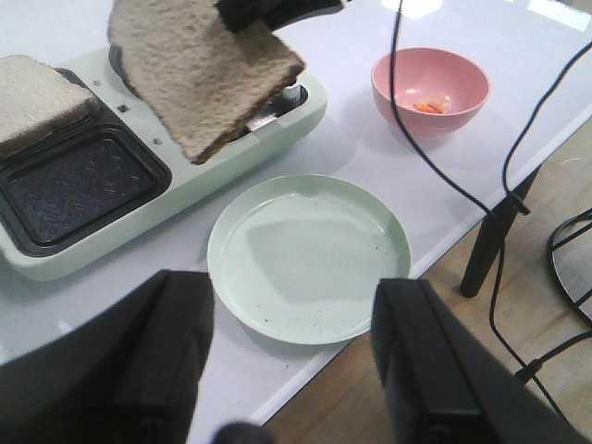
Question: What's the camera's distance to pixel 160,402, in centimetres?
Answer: 7.4cm

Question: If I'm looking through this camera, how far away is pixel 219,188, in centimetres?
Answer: 46.4cm

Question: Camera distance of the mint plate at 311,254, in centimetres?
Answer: 43.1cm

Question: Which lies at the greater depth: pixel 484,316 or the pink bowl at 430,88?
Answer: Pixel 484,316

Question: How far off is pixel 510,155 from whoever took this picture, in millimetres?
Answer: 529mm

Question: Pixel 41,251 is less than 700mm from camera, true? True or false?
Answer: True

